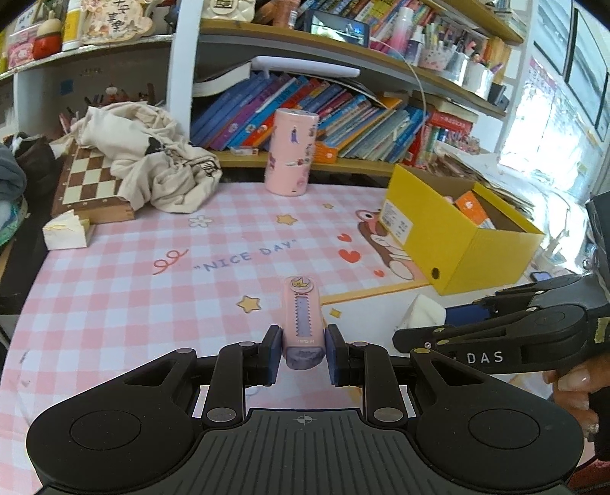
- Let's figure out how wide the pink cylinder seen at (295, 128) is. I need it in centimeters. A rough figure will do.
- Approx. 8 centimeters
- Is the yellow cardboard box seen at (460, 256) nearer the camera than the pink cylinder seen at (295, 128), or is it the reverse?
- The yellow cardboard box
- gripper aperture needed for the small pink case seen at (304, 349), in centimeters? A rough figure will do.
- Approx. 2 centimeters
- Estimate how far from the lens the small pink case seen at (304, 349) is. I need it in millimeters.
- Approx. 138 millimeters
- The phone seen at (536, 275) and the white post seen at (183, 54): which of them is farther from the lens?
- The phone
